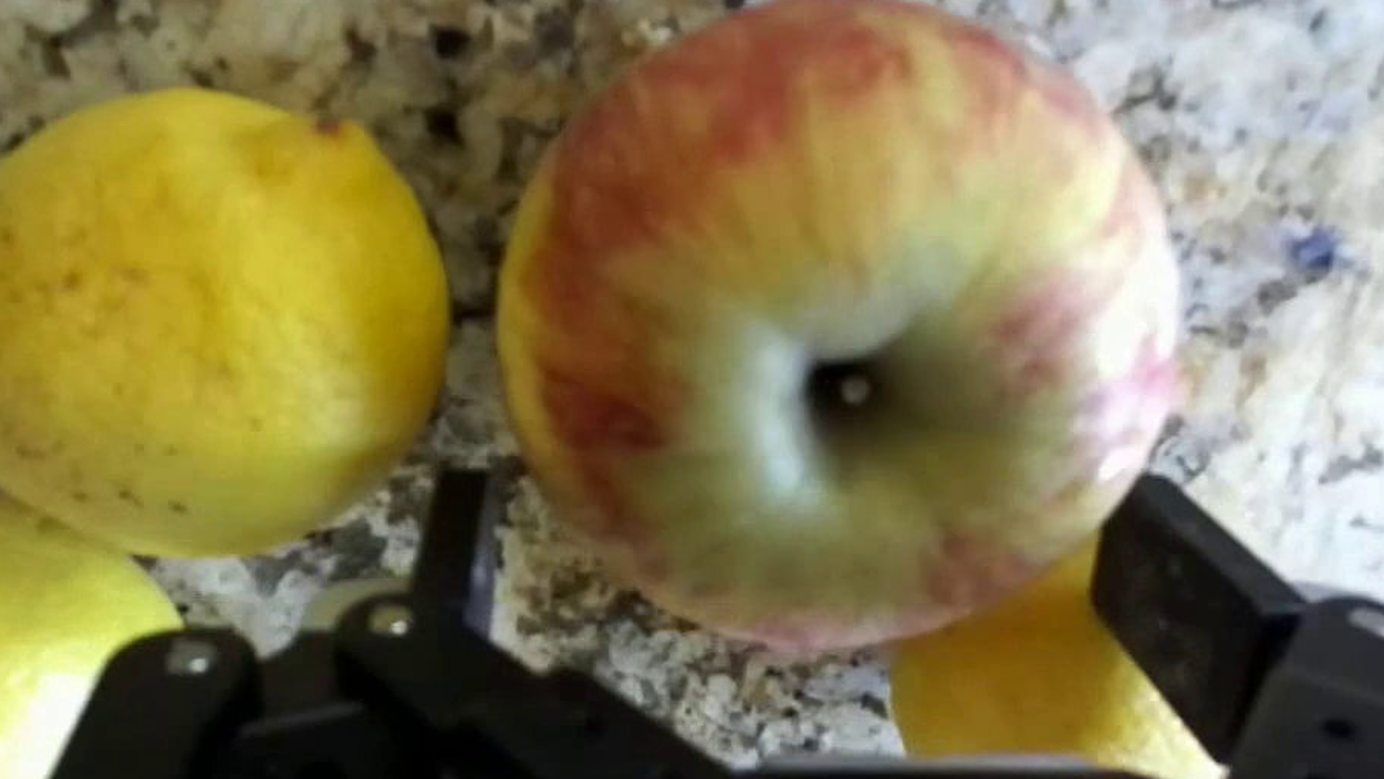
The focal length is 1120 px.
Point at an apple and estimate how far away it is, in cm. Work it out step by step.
Position in the image: (838, 326)
Endpoints: (528, 469), (1144, 173)
Apparent size = √((1144 − 528)² + (469 − 173)²) = 683 px
Physical size ≈ 7.8 cm
Distance from the camera = focal length × physical size / apparent size = 1120 × 7.8 / 683 = 12.8 cm
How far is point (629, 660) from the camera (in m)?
0.220
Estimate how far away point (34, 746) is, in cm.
16.4
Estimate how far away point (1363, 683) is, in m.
0.106
